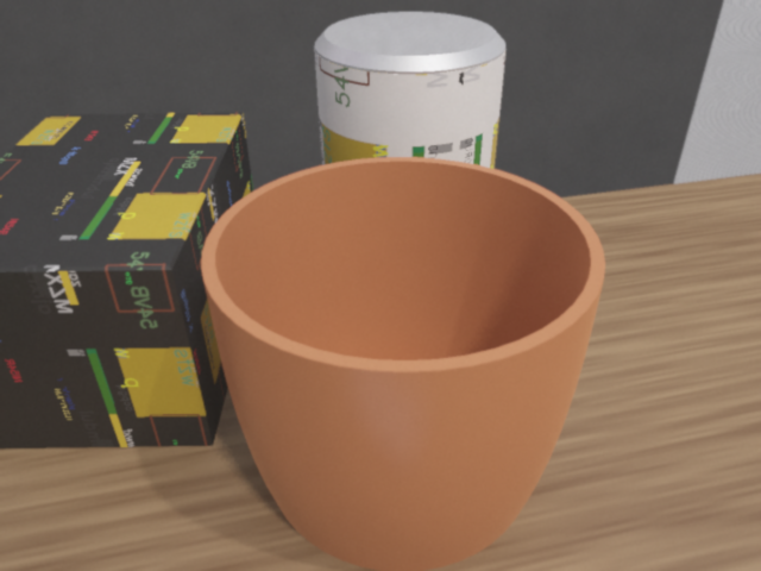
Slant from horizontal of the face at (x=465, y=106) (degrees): 90
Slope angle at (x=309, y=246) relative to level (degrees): 88
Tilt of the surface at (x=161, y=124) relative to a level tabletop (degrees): 0
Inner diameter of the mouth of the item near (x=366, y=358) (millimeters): 98
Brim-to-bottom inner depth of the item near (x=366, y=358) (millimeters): 82
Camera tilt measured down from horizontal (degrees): 35
